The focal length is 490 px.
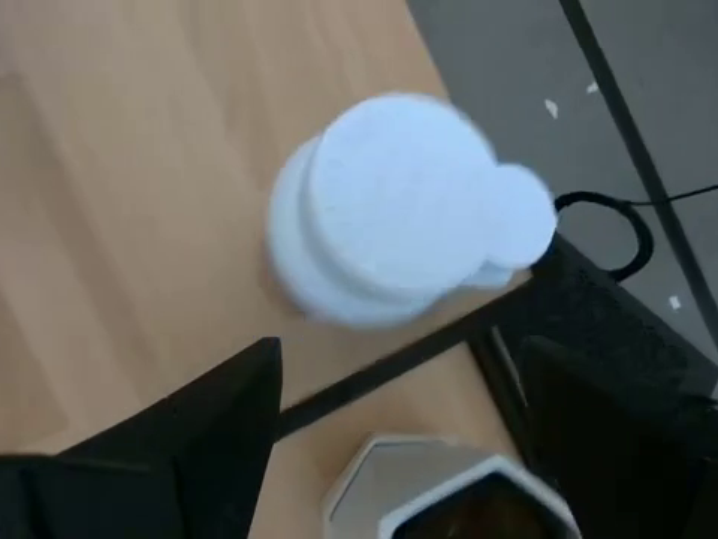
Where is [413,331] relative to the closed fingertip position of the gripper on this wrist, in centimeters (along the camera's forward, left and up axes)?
(30.1, -3.6, -3.3)

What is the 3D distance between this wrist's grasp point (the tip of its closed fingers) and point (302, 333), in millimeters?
286

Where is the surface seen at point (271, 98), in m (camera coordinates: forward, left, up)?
(0.399, 0.072, 0.141)

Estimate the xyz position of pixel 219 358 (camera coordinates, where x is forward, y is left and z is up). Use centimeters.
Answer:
(37.0, 10.7, -6.8)

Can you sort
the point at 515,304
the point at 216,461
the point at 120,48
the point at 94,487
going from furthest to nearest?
the point at 515,304, the point at 120,48, the point at 216,461, the point at 94,487

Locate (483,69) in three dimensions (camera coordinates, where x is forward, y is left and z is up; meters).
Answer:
(1.437, -0.369, 0.590)

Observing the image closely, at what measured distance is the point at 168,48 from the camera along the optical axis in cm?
38.1

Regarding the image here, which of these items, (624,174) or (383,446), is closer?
(383,446)

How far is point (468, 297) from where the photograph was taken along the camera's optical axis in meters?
0.423

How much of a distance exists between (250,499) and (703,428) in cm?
7.1

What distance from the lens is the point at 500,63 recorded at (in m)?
1.454

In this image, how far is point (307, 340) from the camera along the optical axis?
389 mm

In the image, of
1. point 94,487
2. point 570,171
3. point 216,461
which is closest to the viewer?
point 94,487

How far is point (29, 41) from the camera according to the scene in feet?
1.165

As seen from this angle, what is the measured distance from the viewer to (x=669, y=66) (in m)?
1.606

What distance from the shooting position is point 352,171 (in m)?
0.163

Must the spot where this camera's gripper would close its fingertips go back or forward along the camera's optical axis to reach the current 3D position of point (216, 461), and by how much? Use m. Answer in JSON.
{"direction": "back", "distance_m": 0.040}

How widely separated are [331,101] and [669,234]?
1519 millimetres

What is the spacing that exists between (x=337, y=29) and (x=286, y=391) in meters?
0.308

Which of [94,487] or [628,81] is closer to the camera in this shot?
[94,487]

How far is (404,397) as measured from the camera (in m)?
0.403

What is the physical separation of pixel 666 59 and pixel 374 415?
69.75 inches

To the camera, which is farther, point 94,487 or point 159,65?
point 159,65

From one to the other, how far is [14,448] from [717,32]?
220.0 centimetres

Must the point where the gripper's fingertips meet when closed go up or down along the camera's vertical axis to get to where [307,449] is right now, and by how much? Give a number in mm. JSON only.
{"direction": "down", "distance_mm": 123}

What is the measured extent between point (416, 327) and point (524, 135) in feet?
3.981

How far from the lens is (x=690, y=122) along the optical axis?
5.261 ft
